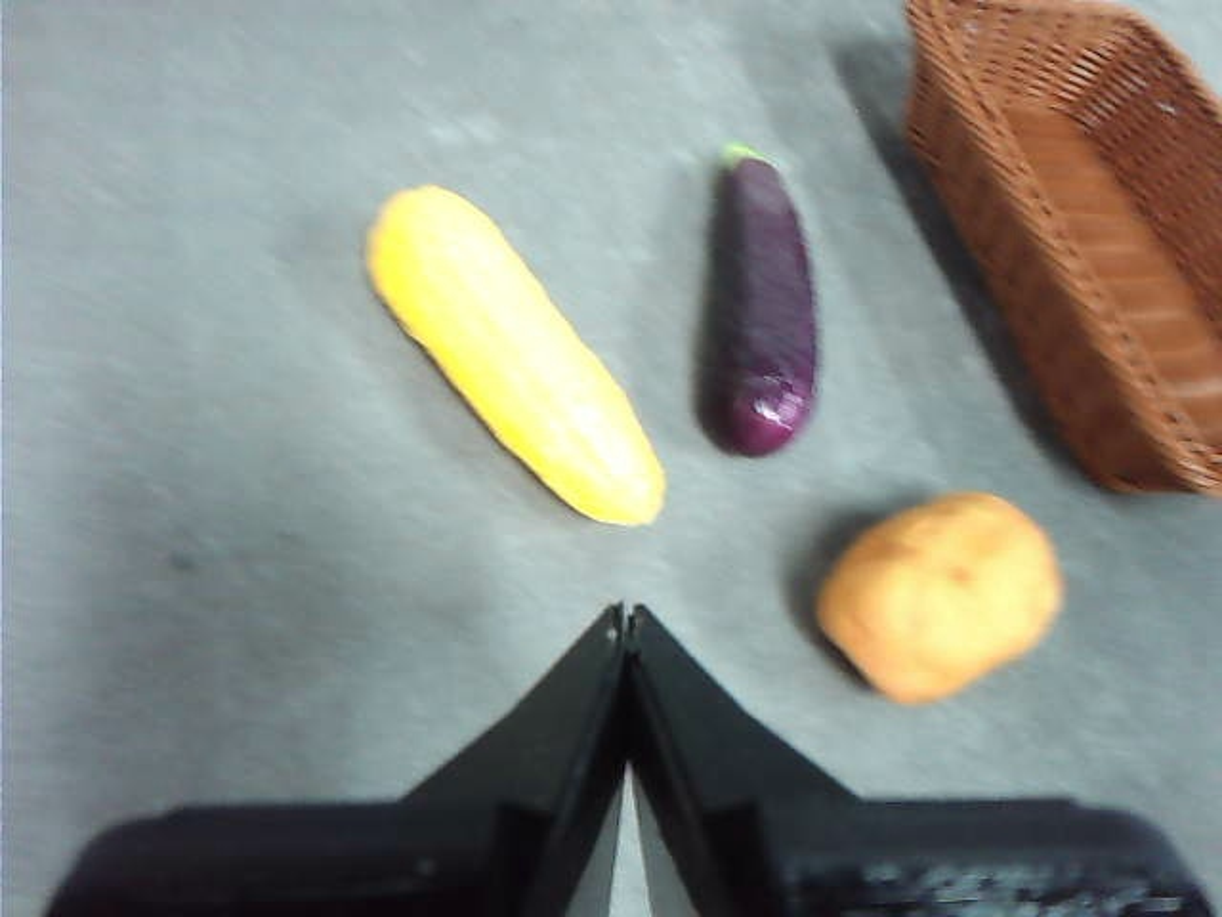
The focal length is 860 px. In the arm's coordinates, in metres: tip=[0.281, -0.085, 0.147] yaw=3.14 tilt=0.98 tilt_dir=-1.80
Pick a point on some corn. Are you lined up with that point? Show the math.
Corn: pixel (512, 350)
Where the gripper would land if lowered vertically: (473, 814)
Offset right in the picture ≈ -0.007 m (as if seen from straight overhead; perspective puts the point's pixel right of the landing spot)
Offset up in the picture ≈ 0.130 m
Picture right, in the arm's axes = (cos(yaw), sin(yaw)) = (cos(3.14), sin(3.14)) = (-1.000, 0.002)
Picture up, in the arm's axes = (-sin(yaw), cos(yaw)) = (-0.002, -1.000)
Move = offset right · picture right + offset up · picture up = -0.007 · (-1.000, 0.002) + 0.130 · (-0.002, -1.000) = (0.007, -0.130) m
New position = tip + move = (0.281, -0.085) + (0.007, -0.130) = (0.288, -0.215) m
Distance to move = √(0.007² + (-0.130)²) = 0.130 m
Lined up (within 0.02 m)? 0.130 ≥ 0.02, so no
